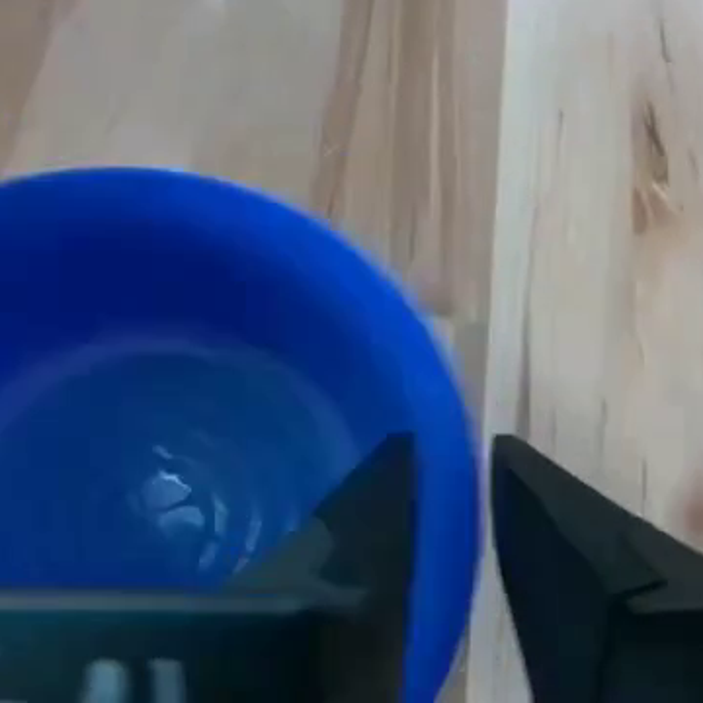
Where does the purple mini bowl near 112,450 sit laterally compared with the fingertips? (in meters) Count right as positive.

-0.068

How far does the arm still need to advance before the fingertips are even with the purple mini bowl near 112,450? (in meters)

0.014

